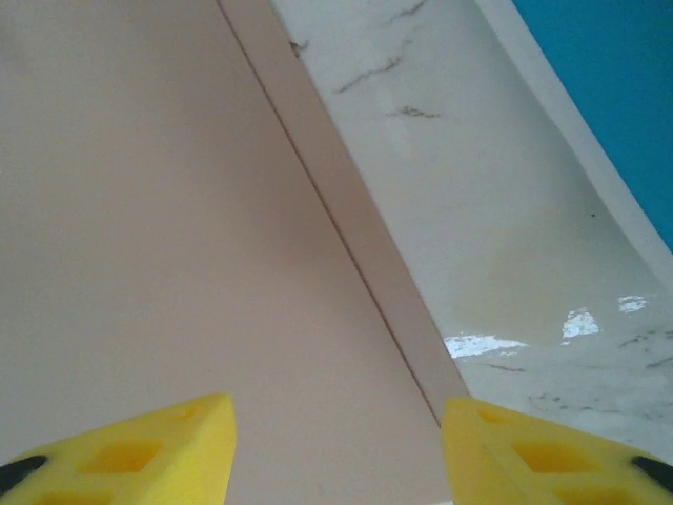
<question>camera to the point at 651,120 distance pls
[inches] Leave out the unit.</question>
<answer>3.1</answer>
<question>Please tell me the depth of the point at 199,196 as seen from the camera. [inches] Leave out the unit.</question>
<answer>4.7</answer>
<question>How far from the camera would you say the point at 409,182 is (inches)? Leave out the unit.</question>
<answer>3.9</answer>
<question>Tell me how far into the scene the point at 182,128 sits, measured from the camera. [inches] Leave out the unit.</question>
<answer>4.5</answer>
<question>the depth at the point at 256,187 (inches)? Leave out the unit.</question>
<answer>4.5</answer>
